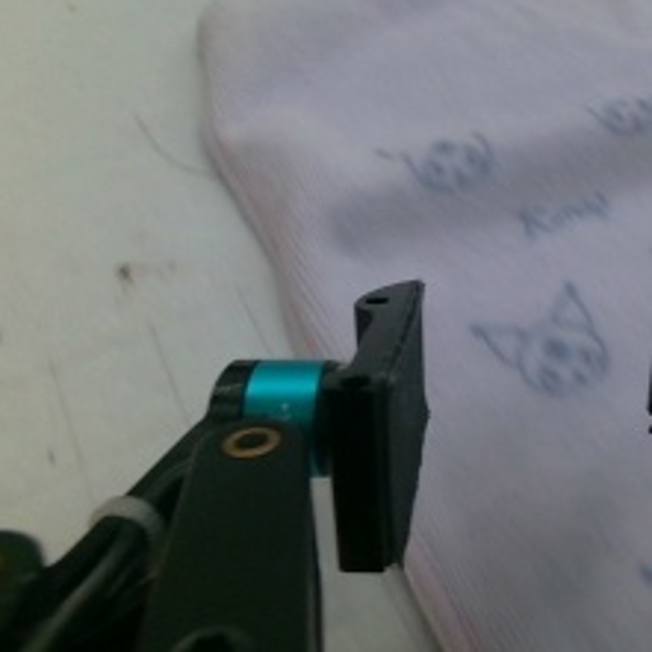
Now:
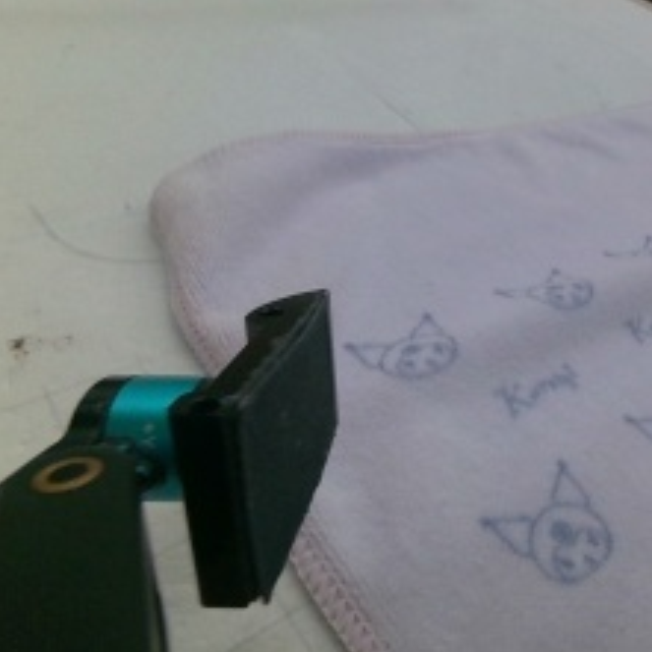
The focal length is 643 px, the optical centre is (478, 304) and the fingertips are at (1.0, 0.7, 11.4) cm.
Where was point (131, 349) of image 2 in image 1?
[231, 278]
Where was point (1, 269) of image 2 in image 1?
[108, 188]
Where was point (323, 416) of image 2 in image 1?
[419, 395]
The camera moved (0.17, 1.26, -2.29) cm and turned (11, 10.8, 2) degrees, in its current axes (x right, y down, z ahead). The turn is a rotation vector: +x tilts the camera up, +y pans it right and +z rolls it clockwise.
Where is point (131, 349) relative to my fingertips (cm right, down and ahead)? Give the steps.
Same point in image 1: (231, 278)
Lens distortion: small
Without the rotation = (231, 278) rotated by (-11, -10.8, -2) degrees = (76, 418)
Parallax in y = 418 − 349 = 69 px
Pixels from centre = 418 − 304 = 114 px
Depth = (focal length × move down − pixels from centre × move ahead) / parallax = (643 × 1.26 − 114 × (-2.29)) / 69 = (810.18 − (-261.06)) / 69 = 1071.24 / 69 = 15.5 cm
Right of the camera = (x − centre x) × depth / focal length = (131 − 478) × 15.5 / 643 = -8.4 cm
Down from the camera = (y − centre y) × depth / focal length = (349 − 304) × 15.5 / 643 = 1.1 cm
From the fingertips = (right, down, depth) − fingertips = (-8.4, 1.1, 15.5) − (1.0, 0.7, 11.4) = (-9.4, 0.4, 4.1) cm
If I closed now, would that point be between the fingertips? no
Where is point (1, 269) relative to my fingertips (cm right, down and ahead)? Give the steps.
Same point in image 1: (108, 188)
Lens distortion: small
Without the rotation = (108, 188) rotated by (-11, -10.8, -2) degrees = (-70, 322)
Parallax in x = -70 − 1 = -71 px
Pixels from centre = -70 − 478 = -548 px
Depth = (focal length × move right − pixels from centre × move ahead) / parallax = (643 × 0.17 − (-548) × (-2.29)) / (-71) = (109.31 − 1254.92) / (-71) = -1145.61 / (-71) = 16.1 cm
Right of the camera ≈ -12.1 cm
Down from the camera ≈ -0.9 cm
From the fingertips = (right, down, depth) − fingertips = (-12.1, -0.9, 16.1) − (1.0, 0.7, 11.4) = (-13.1, -1.6, 4.7) cm
If I closed now, would that point be between the fingertips? no
